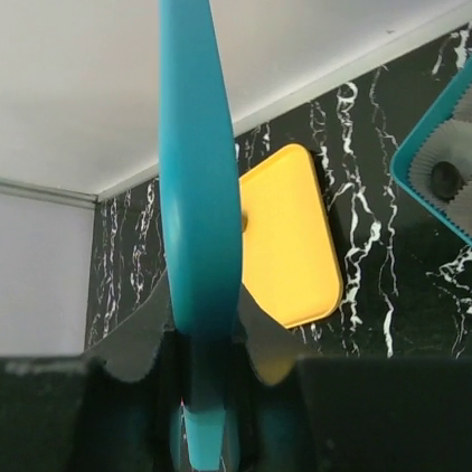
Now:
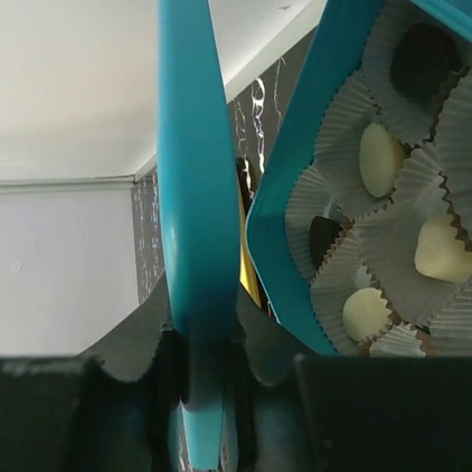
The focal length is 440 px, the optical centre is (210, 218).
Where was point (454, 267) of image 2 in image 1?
out of view
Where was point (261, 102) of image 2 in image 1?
[350, 99]
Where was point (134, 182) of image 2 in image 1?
[97, 203]
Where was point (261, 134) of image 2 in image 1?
[348, 123]
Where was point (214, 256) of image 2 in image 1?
moved
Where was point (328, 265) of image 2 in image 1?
[466, 185]
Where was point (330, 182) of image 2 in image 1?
out of view
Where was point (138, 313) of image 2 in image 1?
on the gripper
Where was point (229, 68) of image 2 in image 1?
[313, 76]
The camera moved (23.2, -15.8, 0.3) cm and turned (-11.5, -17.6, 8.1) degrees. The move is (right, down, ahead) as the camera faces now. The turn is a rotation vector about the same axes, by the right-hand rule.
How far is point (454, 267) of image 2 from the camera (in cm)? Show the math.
Same point in image 1: out of view, so can't triangulate
Depth ≈ 19.2 cm
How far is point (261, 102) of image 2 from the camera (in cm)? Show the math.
Same point in image 1: (350, 99)
Lens distortion: small
Without the rotation = (350, 99) rotated by (11.5, 17.6, -8.1) degrees = (512, -69)
Parallax in x = 512 - 261 = 251 px
Pixels from centre = 512 - 210 = 302 px
Depth = (focal length * move right - pixels from centre * move ahead) / parallax = (440 * 23.2 - 302 * 0.3) / 251 = (10208 - 90.6) / 251 = 10117.4 / 251 = 40.3 cm
